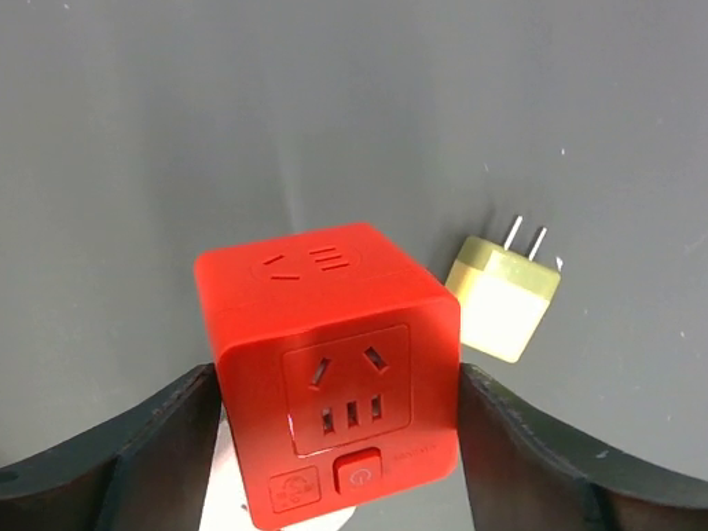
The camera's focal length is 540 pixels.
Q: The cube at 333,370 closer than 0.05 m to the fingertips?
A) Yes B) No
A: A) Yes
